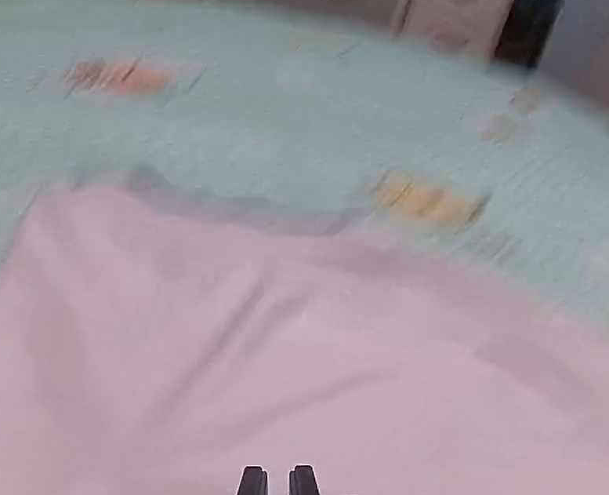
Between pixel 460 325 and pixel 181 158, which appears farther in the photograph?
pixel 181 158

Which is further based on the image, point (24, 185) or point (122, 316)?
point (24, 185)

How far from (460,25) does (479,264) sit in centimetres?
200.4

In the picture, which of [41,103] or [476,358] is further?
[41,103]

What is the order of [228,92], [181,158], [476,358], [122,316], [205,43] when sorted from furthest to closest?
[205,43], [228,92], [181,158], [476,358], [122,316]

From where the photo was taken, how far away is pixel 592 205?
64.3 cm

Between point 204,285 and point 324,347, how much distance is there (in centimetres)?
6.9

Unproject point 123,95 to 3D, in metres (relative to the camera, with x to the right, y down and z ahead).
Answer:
(-0.168, -0.148, 0.524)

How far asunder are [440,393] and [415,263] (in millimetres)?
120

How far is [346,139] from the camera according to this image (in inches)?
22.08

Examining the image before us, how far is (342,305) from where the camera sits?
314 millimetres

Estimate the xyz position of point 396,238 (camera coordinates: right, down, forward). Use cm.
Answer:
(6.4, -0.7, 40.4)

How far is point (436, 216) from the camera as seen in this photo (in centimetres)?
46.4

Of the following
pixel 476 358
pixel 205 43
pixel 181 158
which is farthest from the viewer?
pixel 205 43

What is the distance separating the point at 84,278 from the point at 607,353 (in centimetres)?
32.8

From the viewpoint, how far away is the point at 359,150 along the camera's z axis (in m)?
0.545

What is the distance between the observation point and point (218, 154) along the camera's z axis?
0.452 meters

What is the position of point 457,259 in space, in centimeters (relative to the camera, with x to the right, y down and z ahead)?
(10.7, 0.6, 40.2)

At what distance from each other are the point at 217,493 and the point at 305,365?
0.086m

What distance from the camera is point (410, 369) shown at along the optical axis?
0.929ft

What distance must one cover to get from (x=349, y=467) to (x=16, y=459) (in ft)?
0.419

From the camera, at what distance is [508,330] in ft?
1.113

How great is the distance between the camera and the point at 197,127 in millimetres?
489
